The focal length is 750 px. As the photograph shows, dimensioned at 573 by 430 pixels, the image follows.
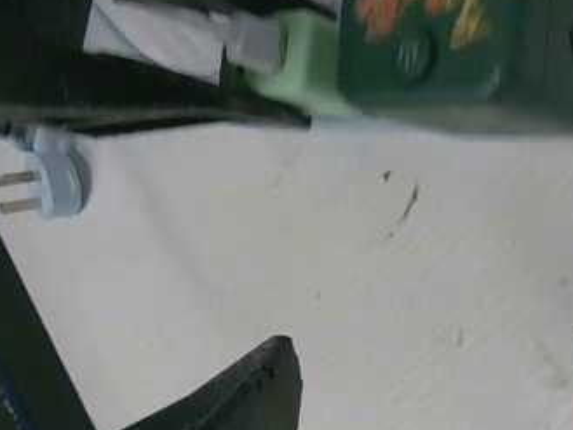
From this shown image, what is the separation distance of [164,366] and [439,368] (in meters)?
0.165

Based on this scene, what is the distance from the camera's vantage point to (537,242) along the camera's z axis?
24.8cm

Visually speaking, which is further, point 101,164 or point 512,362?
point 101,164

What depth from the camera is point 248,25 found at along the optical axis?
0.218 meters

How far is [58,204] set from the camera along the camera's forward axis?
434 millimetres

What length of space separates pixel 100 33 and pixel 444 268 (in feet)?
0.768

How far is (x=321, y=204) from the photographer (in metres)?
0.319

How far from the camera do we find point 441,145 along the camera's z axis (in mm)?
277

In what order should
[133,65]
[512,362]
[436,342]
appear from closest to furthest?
[133,65] < [512,362] < [436,342]

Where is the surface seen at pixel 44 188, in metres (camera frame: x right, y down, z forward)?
(-0.127, -0.014, 0.437)

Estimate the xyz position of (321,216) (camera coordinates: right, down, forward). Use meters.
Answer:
(0.015, 0.000, 0.319)

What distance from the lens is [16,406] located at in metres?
0.490

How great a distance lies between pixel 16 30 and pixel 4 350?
0.350m

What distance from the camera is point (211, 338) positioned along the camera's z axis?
14.38 inches

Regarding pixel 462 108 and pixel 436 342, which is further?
pixel 436 342

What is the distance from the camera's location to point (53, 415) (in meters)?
0.464

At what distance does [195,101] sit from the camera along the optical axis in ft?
0.734

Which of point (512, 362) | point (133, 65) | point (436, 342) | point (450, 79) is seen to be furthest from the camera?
point (436, 342)

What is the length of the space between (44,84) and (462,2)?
0.346ft

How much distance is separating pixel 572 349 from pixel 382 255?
8.7 centimetres

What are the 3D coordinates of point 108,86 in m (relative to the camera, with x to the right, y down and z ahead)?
(-0.045, -0.034, 0.211)

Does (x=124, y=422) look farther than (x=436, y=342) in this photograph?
Yes

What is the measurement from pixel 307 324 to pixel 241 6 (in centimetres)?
14.5
